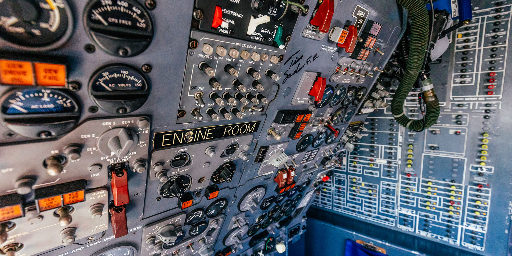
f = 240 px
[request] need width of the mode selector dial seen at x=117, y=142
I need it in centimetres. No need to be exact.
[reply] 4 cm
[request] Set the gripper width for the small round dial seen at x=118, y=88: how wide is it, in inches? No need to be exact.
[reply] 2 in
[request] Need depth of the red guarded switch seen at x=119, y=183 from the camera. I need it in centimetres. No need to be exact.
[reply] 26 cm
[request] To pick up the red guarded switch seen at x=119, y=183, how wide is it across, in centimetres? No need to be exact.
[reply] 2 cm
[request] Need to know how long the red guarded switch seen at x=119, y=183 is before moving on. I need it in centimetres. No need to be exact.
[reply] 5 cm
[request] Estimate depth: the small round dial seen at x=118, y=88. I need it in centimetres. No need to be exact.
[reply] 23 cm
